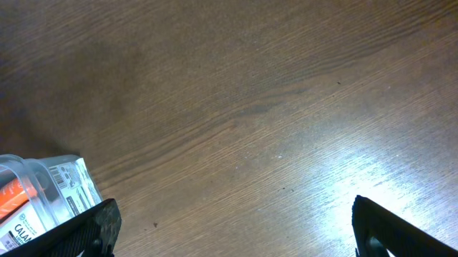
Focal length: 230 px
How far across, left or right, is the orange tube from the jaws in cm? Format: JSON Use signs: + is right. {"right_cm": -23.2}
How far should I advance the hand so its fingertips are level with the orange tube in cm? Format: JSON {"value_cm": 12.2}
